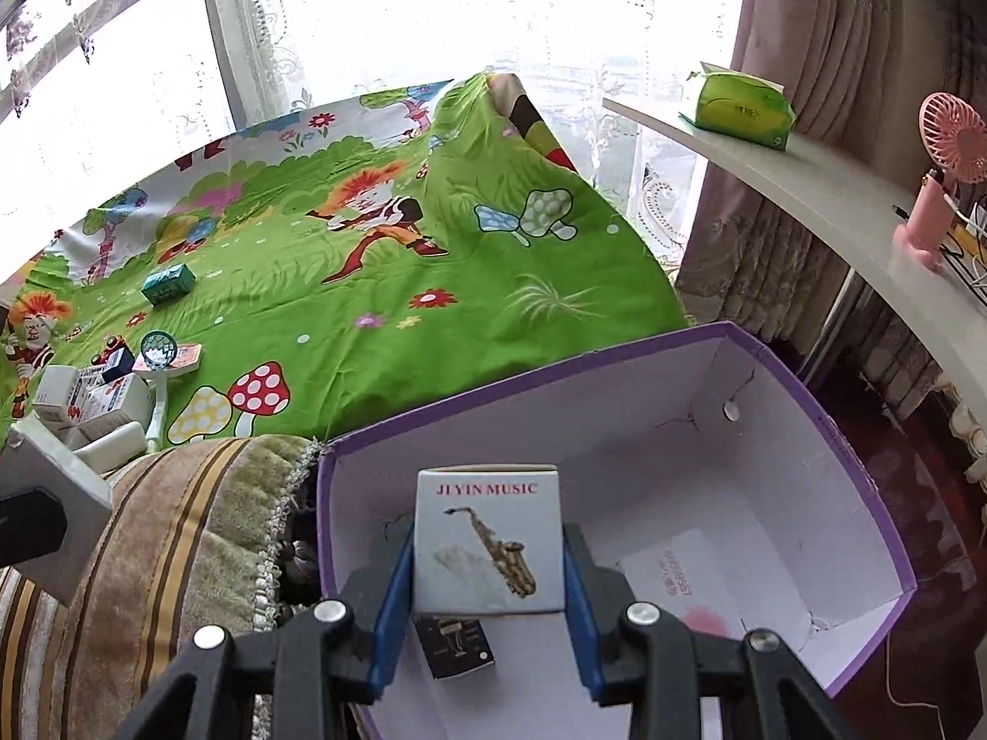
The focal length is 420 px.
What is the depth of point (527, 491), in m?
0.113
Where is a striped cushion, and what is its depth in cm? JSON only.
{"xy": [204, 521], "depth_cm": 15.2}
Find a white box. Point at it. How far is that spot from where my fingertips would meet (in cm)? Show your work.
Where the fingertips would meet: at (492, 539), depth ≈ 12.9 cm
White box: at (488, 523), depth ≈ 10.9 cm
Ahead = object depth - fingertip depth = 10.9 - 12.9 = -2.0 cm
Right of the fingertips ≈ -0.1 cm
Down from the fingertips ≈ -1.0 cm
Total distance = √(ahead² + right² + down²) = √((-2.0)² + (-0.1)² + (-1.0)²) = 2.2 cm
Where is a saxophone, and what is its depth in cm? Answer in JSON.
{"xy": [507, 554], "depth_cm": 10.5}
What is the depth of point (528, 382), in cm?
25.1
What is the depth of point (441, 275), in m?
0.339
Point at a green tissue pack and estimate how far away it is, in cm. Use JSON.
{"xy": [730, 103], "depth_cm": 32.5}
